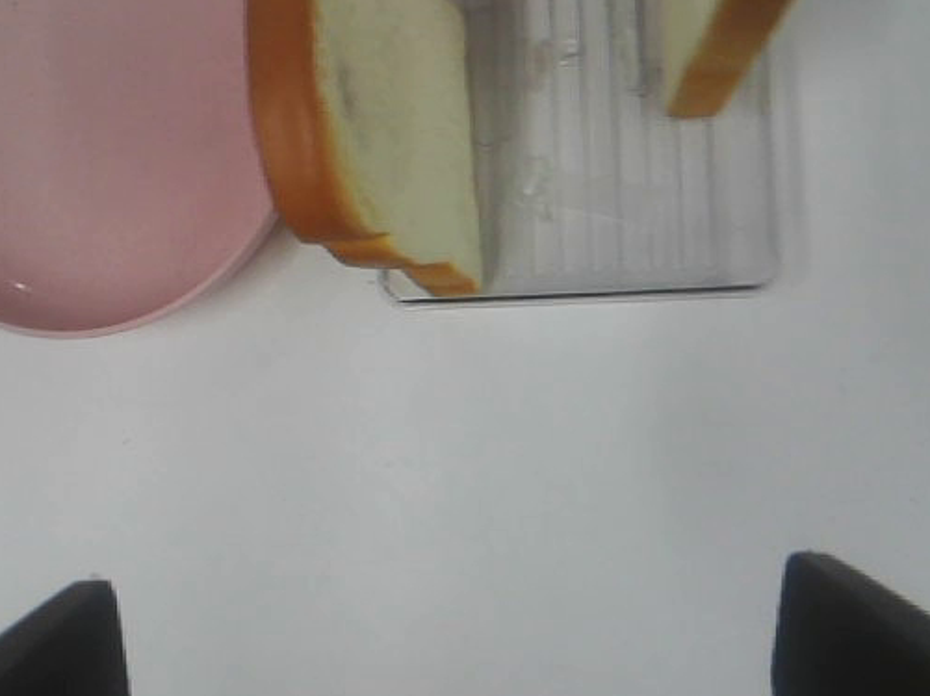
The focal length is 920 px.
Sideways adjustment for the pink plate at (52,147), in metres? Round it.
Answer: Just about 0.15 metres to the left.
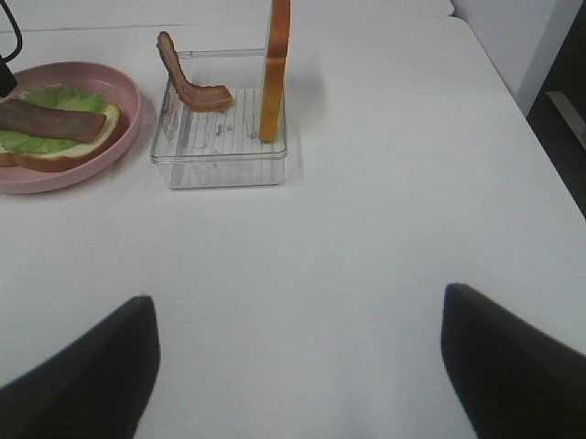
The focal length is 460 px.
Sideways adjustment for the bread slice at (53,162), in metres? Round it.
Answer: Just about 0.24 metres to the left.
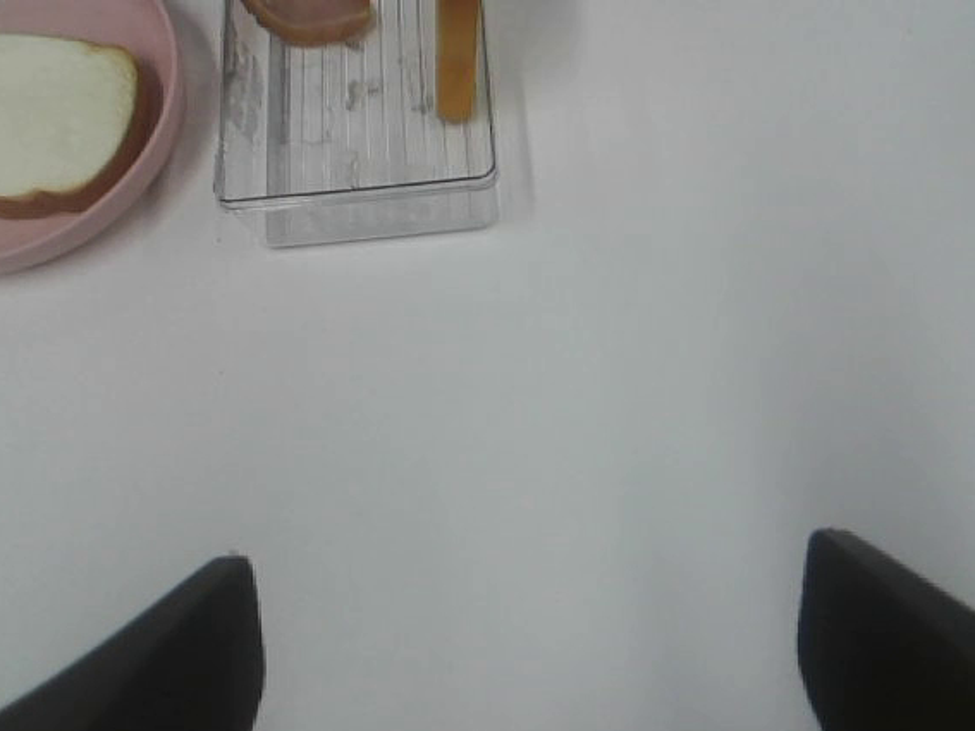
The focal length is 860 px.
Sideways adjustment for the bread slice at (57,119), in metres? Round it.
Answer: Just about 0.23 metres to the left.
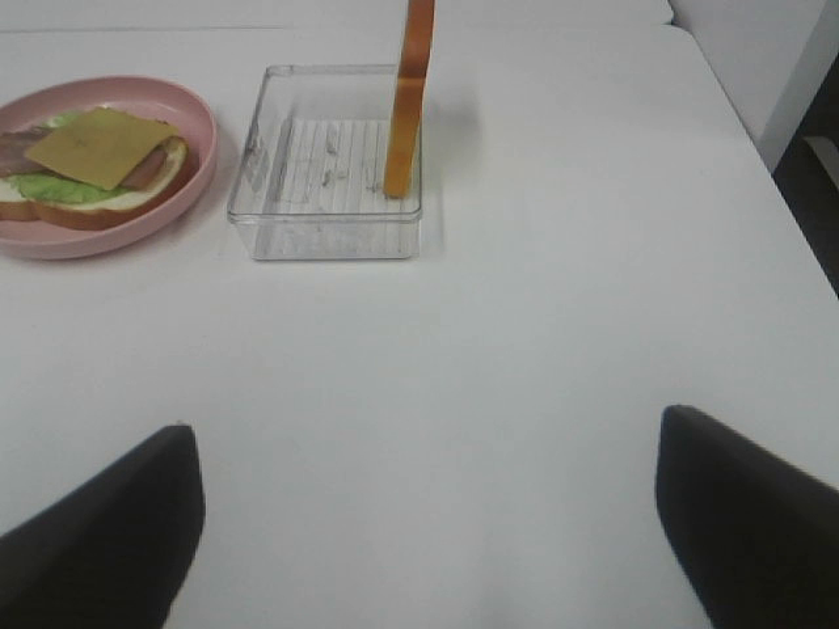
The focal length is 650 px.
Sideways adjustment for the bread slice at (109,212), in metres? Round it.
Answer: Just about 0.22 metres to the left.
